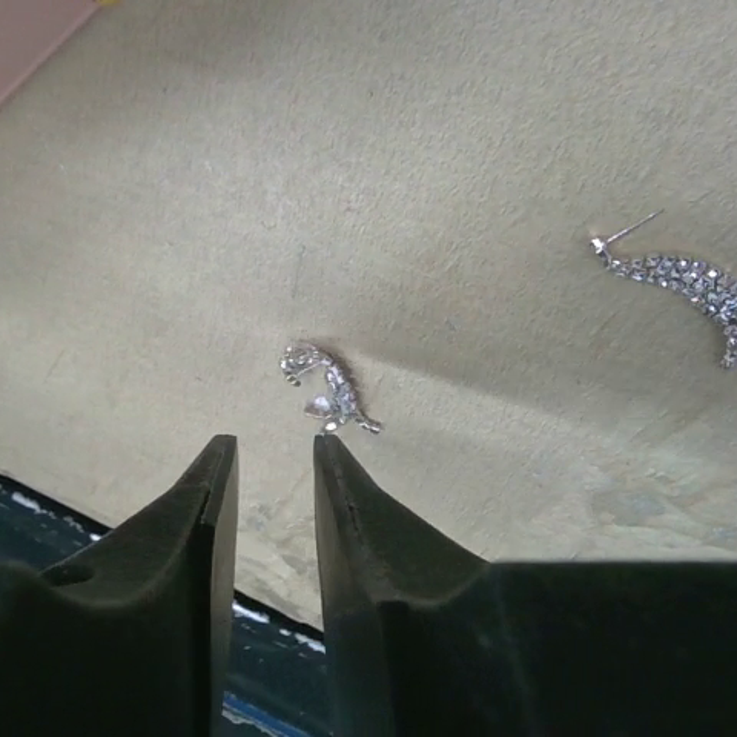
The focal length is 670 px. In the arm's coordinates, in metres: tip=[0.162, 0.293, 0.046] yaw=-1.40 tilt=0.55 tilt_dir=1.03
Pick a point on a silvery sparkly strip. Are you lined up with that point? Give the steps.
Silvery sparkly strip: at (335, 407)
Going straight down, the gripper lands at: (335, 370)
Offset right in the image ≈ 0.000 m
Offset up in the image ≈ -0.012 m
Image right, in the arm's axes = (cos(yaw), sin(yaw)) = (cos(-1.40), sin(-1.40)) = (0.170, -0.985)
Image up, in the arm's axes = (-sin(yaw), cos(yaw)) = (0.985, 0.170)
Move = offset right × image right + offset up × image up = 0.000 × (0.170, -0.985) + (-0.012) × (0.985, 0.170) = (-0.012, -0.002) m
Goal = tip + move = (0.162, 0.293) + (-0.012, -0.002) = (0.150, 0.291) m
Length of the move = √((-0.012)² + (-0.002)²) = 0.012 m
Lined up (within 0.02 m)? 0.012 < 0.02, so yes
